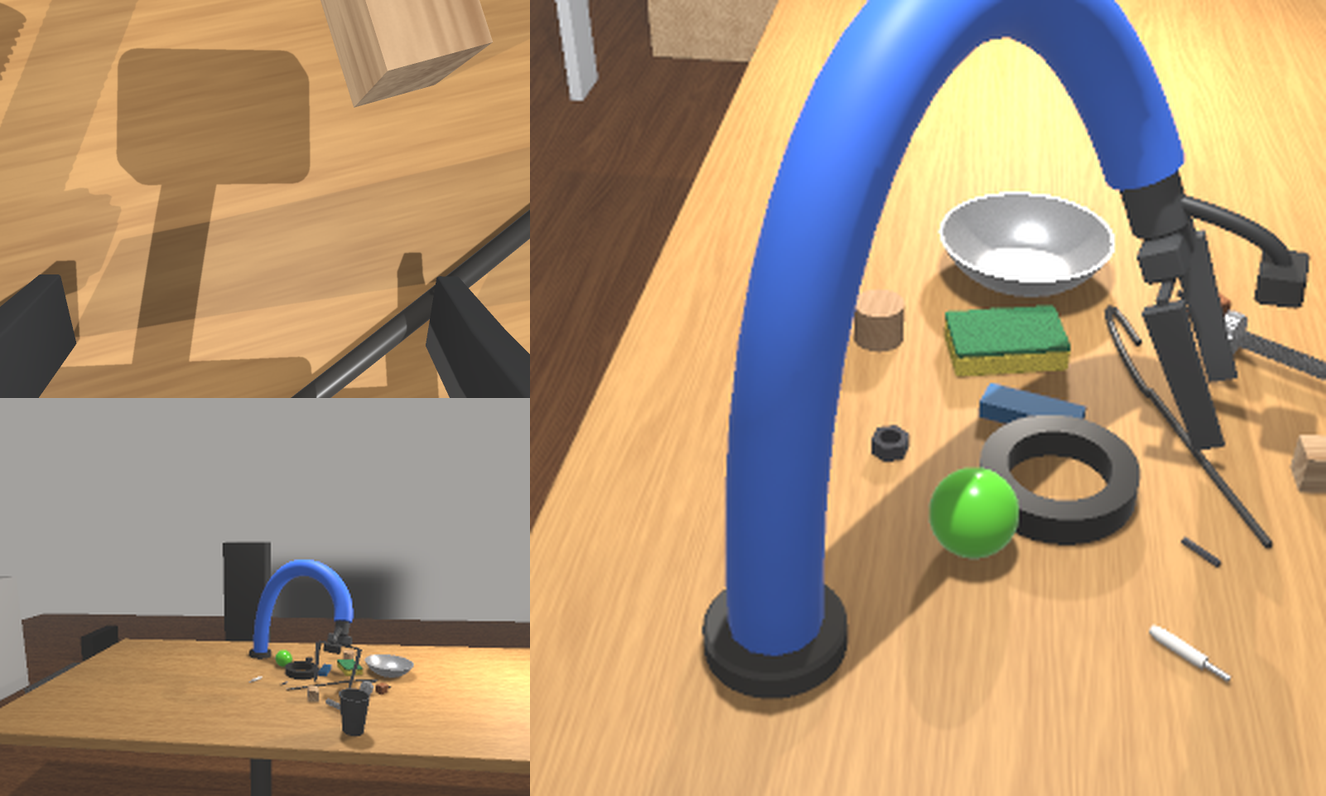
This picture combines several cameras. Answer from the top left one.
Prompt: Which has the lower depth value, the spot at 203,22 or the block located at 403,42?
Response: The block located at 403,42 is closest.

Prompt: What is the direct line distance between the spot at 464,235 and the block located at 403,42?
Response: Around 6.6cm.

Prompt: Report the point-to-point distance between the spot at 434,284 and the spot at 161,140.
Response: About 9.7cm, straight-line.

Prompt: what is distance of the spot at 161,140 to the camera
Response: The spot at 161,140 sits about 12.5cm away.

